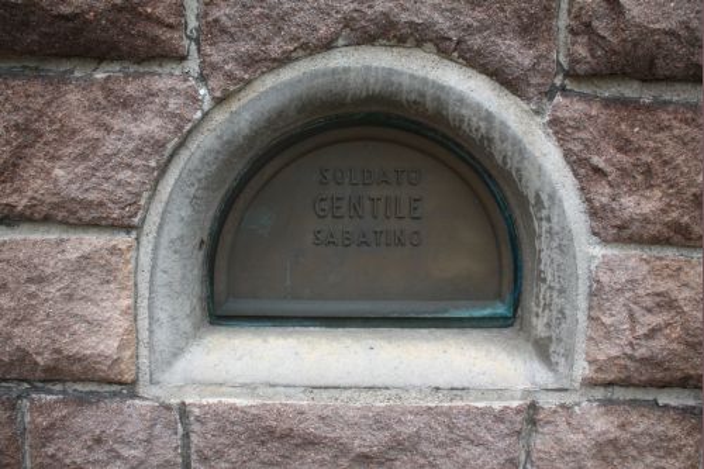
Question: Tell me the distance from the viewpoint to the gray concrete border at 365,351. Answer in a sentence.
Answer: I'd say 127 cm.

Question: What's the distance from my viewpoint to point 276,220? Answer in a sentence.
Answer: I'd estimate 129 cm.

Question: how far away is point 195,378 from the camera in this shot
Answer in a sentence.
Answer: The camera is 126 cm from point 195,378.

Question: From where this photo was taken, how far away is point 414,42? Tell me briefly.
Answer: 122 cm from the camera.

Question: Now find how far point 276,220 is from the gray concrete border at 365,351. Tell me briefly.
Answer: Somewhere around 21 cm.

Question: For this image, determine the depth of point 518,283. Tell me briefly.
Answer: Maybe 129 cm.

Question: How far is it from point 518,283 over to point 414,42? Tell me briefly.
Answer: Roughly 35 cm.

